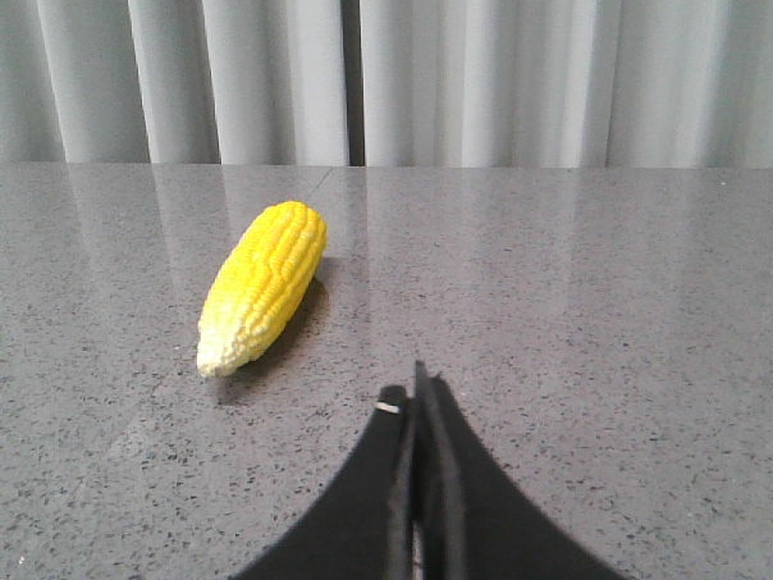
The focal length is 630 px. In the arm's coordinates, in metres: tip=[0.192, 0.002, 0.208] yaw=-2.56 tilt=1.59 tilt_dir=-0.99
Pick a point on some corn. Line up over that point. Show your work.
Corn: pixel (262, 279)
Spot straight below the gripper: below the picture
Offset right in the picture: about -0.082 m
Offset up in the picture: about 0.208 m
Picture right, in the arm's axes = (cos(yaw), sin(yaw)) = (cos(-2.56), sin(-2.56)) = (-0.836, -0.549)
Picture up, in the arm's axes = (-sin(yaw), cos(yaw)) = (0.549, -0.836)
Move = offset right * picture right + offset up * picture up = -0.082 * (-0.836, -0.549) + 0.208 * (0.549, -0.836) = (0.183, -0.129) m
Target = tip + move = (0.192, 0.002) + (0.183, -0.129) = (0.375, -0.127) m
Distance to move = sqrt(0.183^2 + (-0.129)^2) = 0.224 m
Lined up before the move (within 0.02 m)? 0.224 >= 0.02, so no
